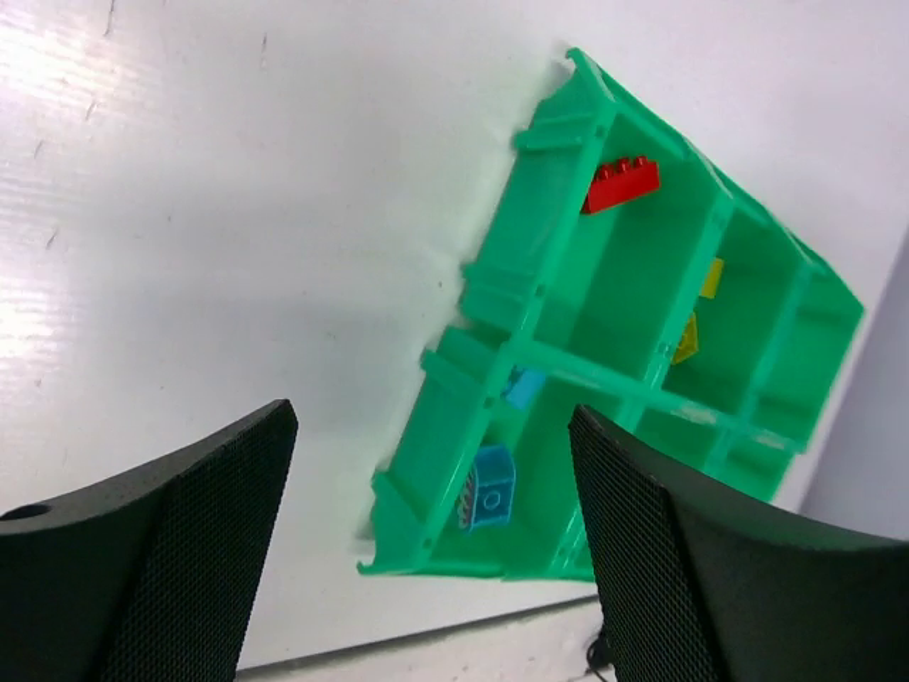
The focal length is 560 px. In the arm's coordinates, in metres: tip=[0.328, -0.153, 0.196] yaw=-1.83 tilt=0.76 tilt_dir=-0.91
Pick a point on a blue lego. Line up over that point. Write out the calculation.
Blue lego: at (490, 490)
Going straight down, the gripper lands at: (272, 285)
Gap right in the picture: about 0.126 m
Gap up in the picture: about -0.147 m
Picture right, in the arm's axes = (cos(yaw), sin(yaw)) = (cos(-1.83), sin(-1.83)) = (-0.256, -0.967)
Picture up, in the arm's axes = (-sin(yaw), cos(yaw)) = (0.967, -0.256)
Move = gap right * picture right + gap up * picture up = 0.126 * (-0.256, -0.967) + (-0.147) * (0.967, -0.256) = (-0.174, -0.084) m
Goal = tip + move = (0.328, -0.153) + (-0.174, -0.084) = (0.154, -0.237) m
Distance to move = sqrt((-0.174)^2 + (-0.084)^2) = 0.193 m
Already lined up (within 0.02 m)? 0.193 >= 0.02, so no
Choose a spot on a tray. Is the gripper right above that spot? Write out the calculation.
Tray: at (568, 363)
Going straight down, the gripper lands at: (272, 285)
Gap right in the picture: about 0.144 m
Gap up in the picture: about -0.043 m
Picture right, in the arm's axes = (cos(yaw), sin(yaw)) = (cos(-1.83), sin(-1.83)) = (-0.256, -0.967)
Picture up, in the arm's axes = (-sin(yaw), cos(yaw)) = (0.967, -0.256)
Move = gap right * picture right + gap up * picture up = 0.144 * (-0.256, -0.967) + (-0.043) * (0.967, -0.256) = (-0.078, -0.128) m
Goal = tip + move = (0.328, -0.153) + (-0.078, -0.128) = (0.250, -0.281) m
Distance to move = sqrt((-0.078)^2 + (-0.128)^2) = 0.150 m
Lined up (within 0.02 m)? 0.150 >= 0.02, so no
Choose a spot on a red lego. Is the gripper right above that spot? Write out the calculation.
Red lego: at (621, 183)
Going straight down, the gripper lands at: (272, 285)
Gap right in the picture: about 0.216 m
Gap up in the picture: about 0.055 m
Picture right, in the arm's axes = (cos(yaw), sin(yaw)) = (cos(-1.83), sin(-1.83)) = (-0.256, -0.967)
Picture up, in the arm's axes = (-sin(yaw), cos(yaw)) = (0.967, -0.256)
Move = gap right * picture right + gap up * picture up = 0.216 * (-0.256, -0.967) + 0.055 * (0.967, -0.256) = (-0.002, -0.223) m
Goal = tip + move = (0.328, -0.153) + (-0.002, -0.223) = (0.326, -0.376) m
Distance to move = sqrt((-0.002)^2 + (-0.223)^2) = 0.223 m
Lined up (within 0.02 m)? 0.223 >= 0.02, so no
